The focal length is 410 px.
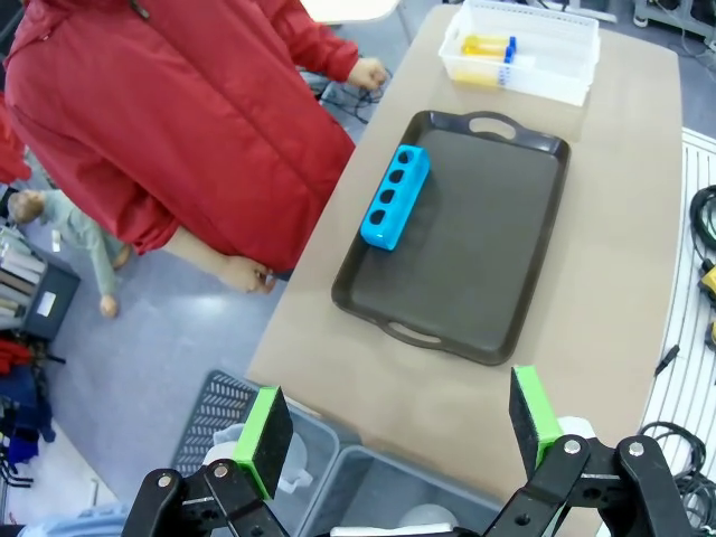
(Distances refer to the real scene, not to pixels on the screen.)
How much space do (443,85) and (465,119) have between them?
126mm

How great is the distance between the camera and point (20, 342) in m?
2.02

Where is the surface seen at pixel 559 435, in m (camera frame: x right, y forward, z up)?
(0.054, 0.095, -0.044)

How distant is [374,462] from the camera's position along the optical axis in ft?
1.77

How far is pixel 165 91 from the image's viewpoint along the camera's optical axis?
0.49 m

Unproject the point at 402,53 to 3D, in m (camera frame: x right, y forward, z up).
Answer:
(0.238, 2.095, 1.276)

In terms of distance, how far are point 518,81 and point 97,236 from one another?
7.251ft

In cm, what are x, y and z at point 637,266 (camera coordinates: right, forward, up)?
(41.9, 51.7, 1.2)

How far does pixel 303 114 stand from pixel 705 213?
817mm

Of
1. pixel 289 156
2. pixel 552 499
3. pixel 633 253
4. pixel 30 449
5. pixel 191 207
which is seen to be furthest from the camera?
pixel 30 449

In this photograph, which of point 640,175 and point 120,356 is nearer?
point 640,175

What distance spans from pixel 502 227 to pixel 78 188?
0.67 metres

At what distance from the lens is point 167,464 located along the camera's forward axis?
5.464ft

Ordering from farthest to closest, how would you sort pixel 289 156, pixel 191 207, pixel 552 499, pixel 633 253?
1. pixel 289 156
2. pixel 191 207
3. pixel 633 253
4. pixel 552 499

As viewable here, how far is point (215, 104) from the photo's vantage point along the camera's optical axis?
558 millimetres

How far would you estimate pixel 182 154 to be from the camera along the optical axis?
567mm

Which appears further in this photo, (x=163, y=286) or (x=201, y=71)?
(x=163, y=286)

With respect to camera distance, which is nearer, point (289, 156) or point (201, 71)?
point (201, 71)

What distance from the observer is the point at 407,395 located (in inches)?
22.26

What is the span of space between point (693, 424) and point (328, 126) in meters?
0.89

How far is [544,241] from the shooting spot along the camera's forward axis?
550mm

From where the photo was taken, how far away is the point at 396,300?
0.62 meters

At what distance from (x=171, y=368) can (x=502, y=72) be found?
189.3cm
